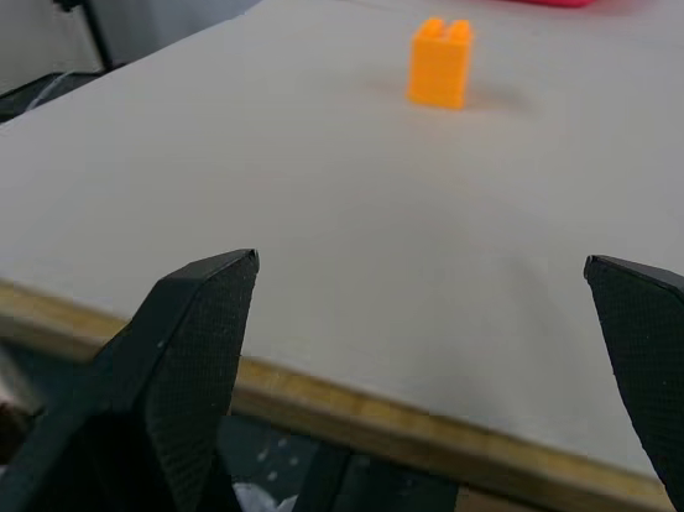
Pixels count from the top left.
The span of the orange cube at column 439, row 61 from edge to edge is 3.1cm.
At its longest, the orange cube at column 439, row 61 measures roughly 4.7cm.
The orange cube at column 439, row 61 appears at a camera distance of 25.5cm.
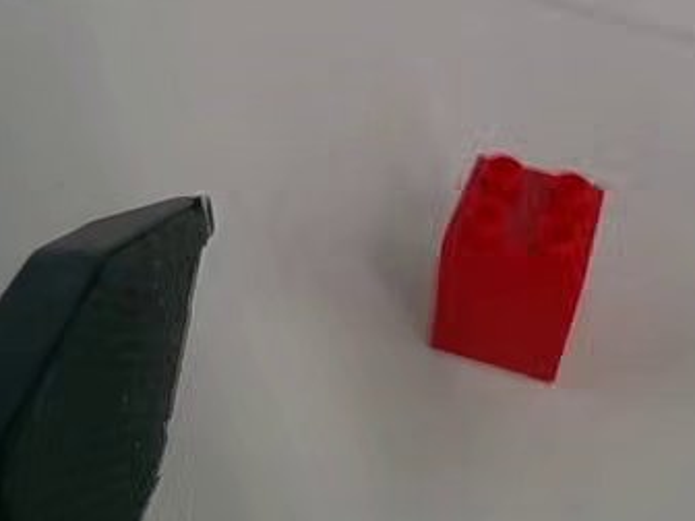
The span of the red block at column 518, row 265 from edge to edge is 2.9cm.
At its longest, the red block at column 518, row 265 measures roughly 4.4cm.
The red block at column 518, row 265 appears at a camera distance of 16.2cm.
